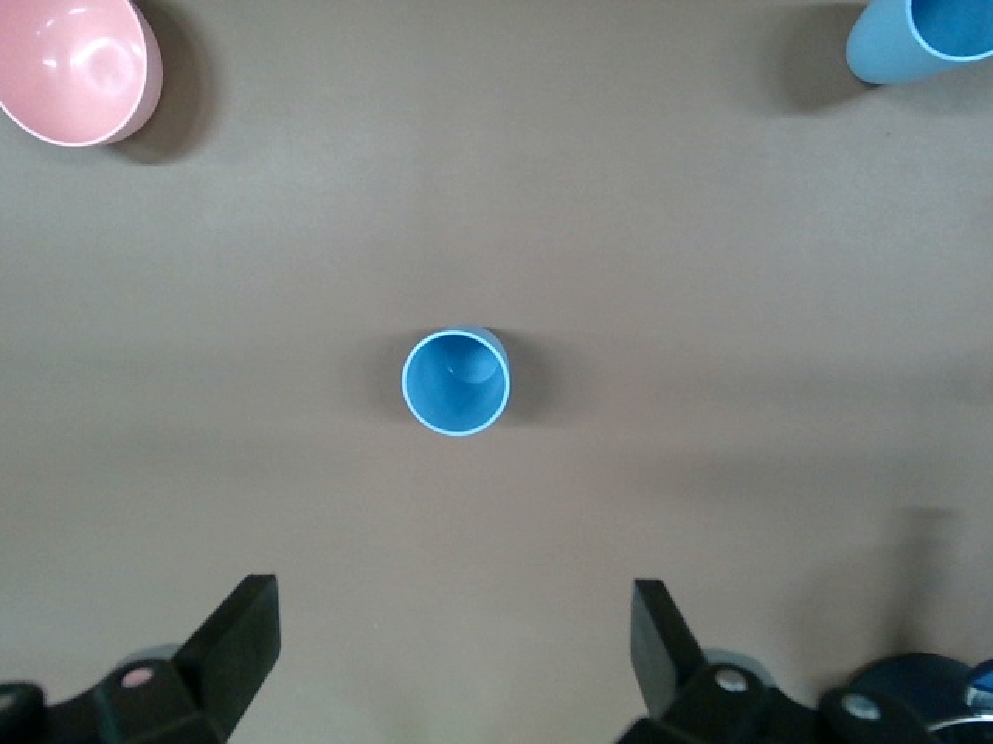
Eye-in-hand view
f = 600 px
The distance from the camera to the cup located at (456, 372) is 53.9 cm.
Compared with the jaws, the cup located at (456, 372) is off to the left.
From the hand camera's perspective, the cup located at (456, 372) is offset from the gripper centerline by 1.7 cm up.
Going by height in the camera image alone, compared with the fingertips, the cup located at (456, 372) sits higher.
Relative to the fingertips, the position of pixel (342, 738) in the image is lower.
